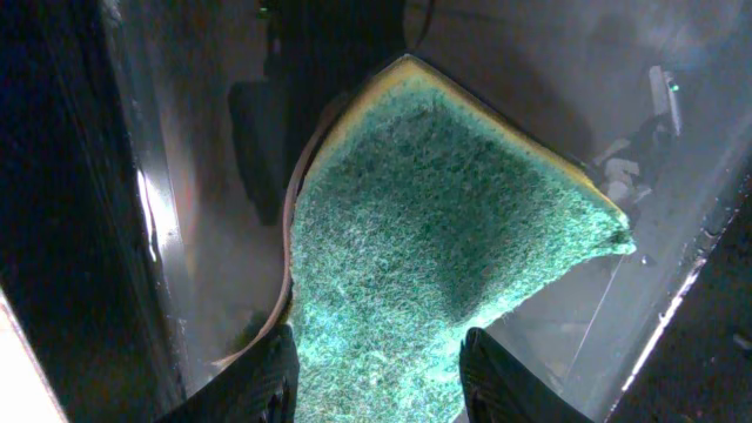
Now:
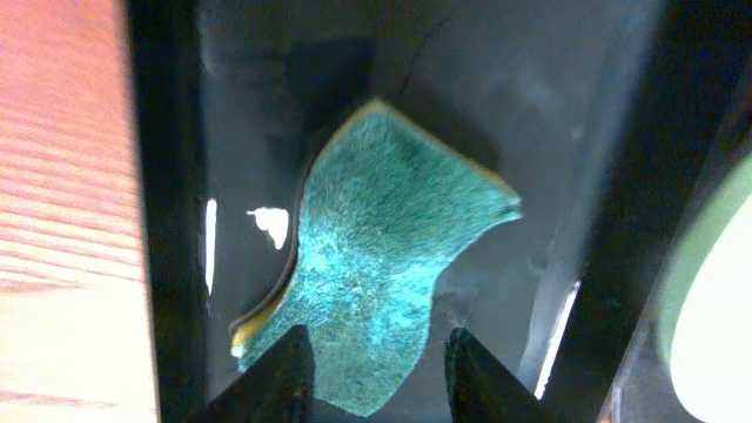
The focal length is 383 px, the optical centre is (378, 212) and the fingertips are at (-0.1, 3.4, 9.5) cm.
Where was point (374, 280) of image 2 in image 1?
[405, 343]
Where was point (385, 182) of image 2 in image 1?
[428, 207]
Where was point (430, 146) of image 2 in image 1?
[505, 148]
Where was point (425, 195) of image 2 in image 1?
[493, 225]
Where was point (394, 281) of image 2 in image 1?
[434, 341]
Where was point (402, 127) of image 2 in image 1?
[458, 115]
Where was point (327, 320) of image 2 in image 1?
[335, 387]
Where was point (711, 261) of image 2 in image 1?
out of view
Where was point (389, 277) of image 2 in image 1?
[428, 339]
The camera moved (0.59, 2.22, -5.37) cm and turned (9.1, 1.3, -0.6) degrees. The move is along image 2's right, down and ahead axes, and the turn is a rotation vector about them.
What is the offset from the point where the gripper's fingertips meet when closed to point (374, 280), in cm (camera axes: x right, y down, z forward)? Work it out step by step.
Match in image 1: (405, 343)
Lens distortion: small
Corrected for the turn = (405, 343) rotated by (-9.1, -1.3, 0.6) degrees = (396, 416)
Disparity in y = 416 - 280 = 136 px
Pixels from centre = 416 - 212 = 204 px
Depth = (focal length * move down - pixels from centre * move ahead) / disparity = (383 * 2.22 - 204 * (-5.37)) / 136 = (850.26 - (-1095.48)) / 136 = 1945.74 / 136 = 14.3 cm
Right of the camera = (x - centre x) * depth / focal length = (374 - 378) * 14.3 / 383 = -0.1 cm
Down from the camera = (y - centre y) * depth / focal length = (280 - 212) * 14.3 / 383 = 2.5 cm
From the fingertips = (right, down, depth) - fingertips = (-0.1, 2.5, 14.3) - (-0.1, 3.4, 9.5) = (0.0, -0.9, 4.8) cm
Would the fingertips close on that exact spot? no
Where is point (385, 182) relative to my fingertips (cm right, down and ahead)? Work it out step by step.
Match in image 1: (428, 207)
Lens distortion: small
Corrected for the turn = (428, 207) rotated by (-9.1, -1.3, 0.6) degrees = (419, 269)
Disparity in y = 269 - 182 = 87 px
Pixels from centre = 269 - 212 = 57 px
Depth = (focal length * move down - pixels from centre * move ahead) / disparity = (383 * 2.22 - 57 * (-5.37)) / 87 = (850.26 - (-306.09)) / 87 = 1156.35 / 87 = 13.3 cm
Right of the camera = (x - centre x) * depth / focal length = (385 - 378) * 13.3 / 383 = 0.2 cm
Down from the camera = (y - centre y) * depth / focal length = (182 - 212) * 13.3 / 383 = -1.0 cm
From the fingertips = (right, down, depth) - fingertips = (0.2, -1.0, 13.3) - (-0.1, 3.4, 9.5) = (0.3, -4.4, 3.8) cm
Would the fingertips close on that exact spot? no
